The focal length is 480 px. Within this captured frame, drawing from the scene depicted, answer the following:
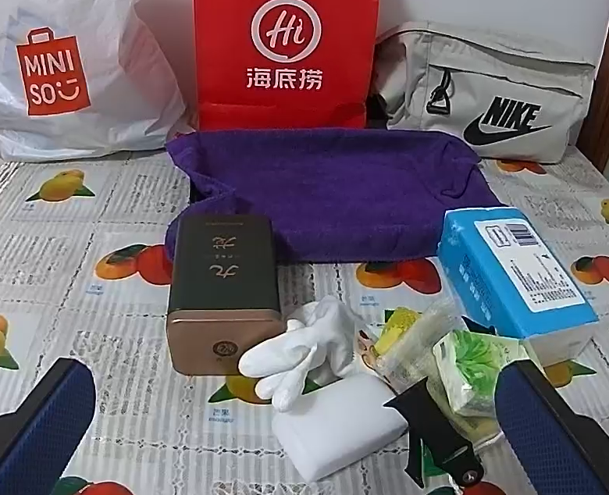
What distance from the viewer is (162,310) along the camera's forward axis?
0.395 metres

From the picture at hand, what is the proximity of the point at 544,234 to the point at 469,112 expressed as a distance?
0.652 feet

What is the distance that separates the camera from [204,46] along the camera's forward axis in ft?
1.814

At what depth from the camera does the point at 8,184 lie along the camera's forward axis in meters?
0.514

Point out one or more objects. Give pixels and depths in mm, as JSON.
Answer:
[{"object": "blue tissue pack", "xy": [516, 282], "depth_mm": 371}, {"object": "white Miniso bag", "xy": [71, 36], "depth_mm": 436}, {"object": "grey Nike bag", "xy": [493, 102], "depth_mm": 604}, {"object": "white folded cloth", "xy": [344, 434], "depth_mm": 289}, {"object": "black clip", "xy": [434, 434], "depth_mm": 287}, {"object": "red paper bag", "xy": [286, 28], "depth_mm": 542}]

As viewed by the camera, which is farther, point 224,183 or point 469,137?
point 469,137

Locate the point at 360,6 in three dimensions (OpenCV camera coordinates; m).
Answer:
(0.069, -0.293, 0.532)

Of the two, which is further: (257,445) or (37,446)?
(257,445)

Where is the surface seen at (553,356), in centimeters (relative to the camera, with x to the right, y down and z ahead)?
(21.2, 9.5, 36.3)

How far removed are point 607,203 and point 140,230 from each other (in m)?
0.633

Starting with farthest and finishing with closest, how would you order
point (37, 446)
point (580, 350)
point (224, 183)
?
point (224, 183), point (580, 350), point (37, 446)

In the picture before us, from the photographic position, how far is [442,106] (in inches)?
24.11

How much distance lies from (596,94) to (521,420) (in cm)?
90.4

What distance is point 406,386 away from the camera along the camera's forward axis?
290mm

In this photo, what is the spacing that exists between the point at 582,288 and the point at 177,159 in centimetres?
47.0

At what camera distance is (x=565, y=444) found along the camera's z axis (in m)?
0.076

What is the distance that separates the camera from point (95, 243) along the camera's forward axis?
1.473 feet

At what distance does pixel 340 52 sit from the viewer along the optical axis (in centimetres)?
56.7
